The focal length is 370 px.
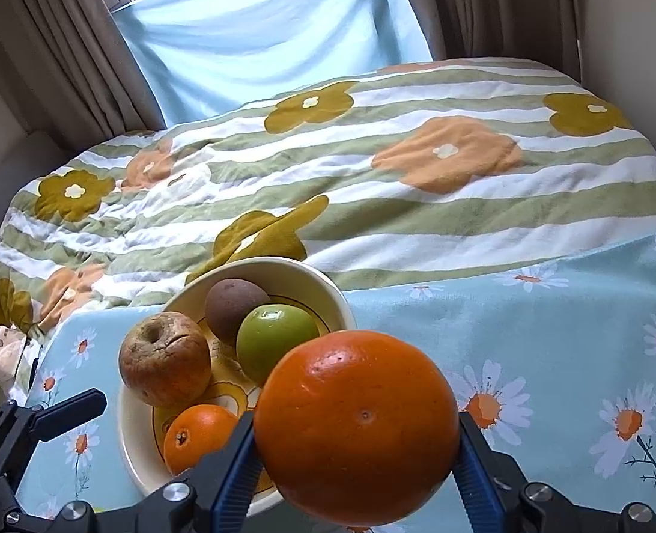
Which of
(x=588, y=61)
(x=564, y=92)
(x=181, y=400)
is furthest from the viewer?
(x=588, y=61)

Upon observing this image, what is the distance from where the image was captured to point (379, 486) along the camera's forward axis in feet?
0.26

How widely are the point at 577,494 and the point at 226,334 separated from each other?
0.25 meters

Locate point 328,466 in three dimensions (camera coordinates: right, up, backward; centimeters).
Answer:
(0.0, -4.9, -8.1)

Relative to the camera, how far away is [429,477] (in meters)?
0.08

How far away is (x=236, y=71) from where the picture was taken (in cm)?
132.9

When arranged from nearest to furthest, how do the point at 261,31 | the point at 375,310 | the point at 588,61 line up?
the point at 375,310, the point at 588,61, the point at 261,31

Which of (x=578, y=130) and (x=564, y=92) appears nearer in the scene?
(x=578, y=130)

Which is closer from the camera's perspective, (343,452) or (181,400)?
(343,452)

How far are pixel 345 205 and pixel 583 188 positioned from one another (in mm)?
402

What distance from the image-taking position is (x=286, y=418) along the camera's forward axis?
0.293ft

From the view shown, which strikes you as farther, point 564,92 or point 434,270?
point 564,92

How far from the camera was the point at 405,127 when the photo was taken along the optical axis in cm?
77.3

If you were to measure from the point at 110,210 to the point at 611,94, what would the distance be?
1579 mm

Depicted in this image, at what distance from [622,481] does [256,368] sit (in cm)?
23.5

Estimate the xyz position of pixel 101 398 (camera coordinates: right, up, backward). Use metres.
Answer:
(-0.149, -0.078, -0.195)

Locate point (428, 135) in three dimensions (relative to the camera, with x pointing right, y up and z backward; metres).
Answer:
(0.202, 0.279, -0.717)

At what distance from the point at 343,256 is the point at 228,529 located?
50.5 centimetres

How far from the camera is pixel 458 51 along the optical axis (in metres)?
1.10

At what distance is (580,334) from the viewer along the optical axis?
202 mm

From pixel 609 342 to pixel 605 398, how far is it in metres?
0.04

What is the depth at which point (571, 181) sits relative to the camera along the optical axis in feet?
1.68

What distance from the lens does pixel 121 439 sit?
0.22 meters
